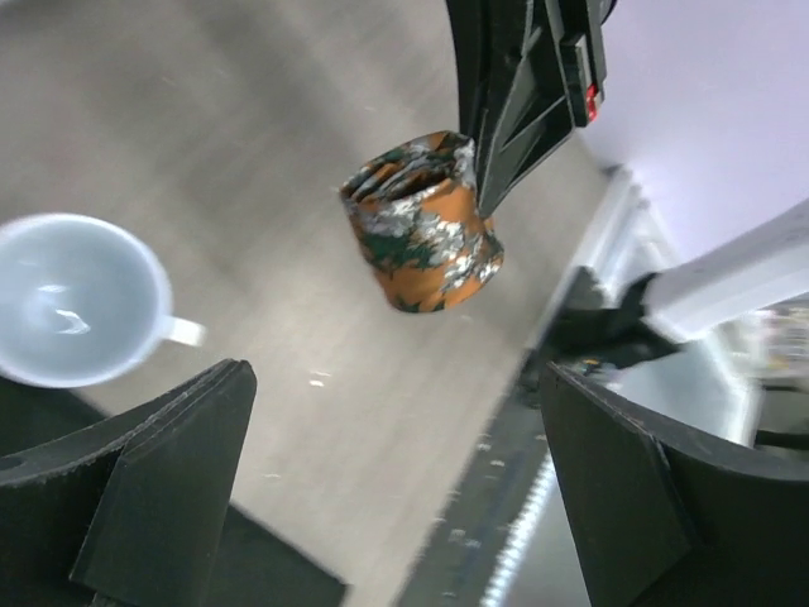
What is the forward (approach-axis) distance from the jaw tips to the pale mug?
10.8cm

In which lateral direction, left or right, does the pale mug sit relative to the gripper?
left

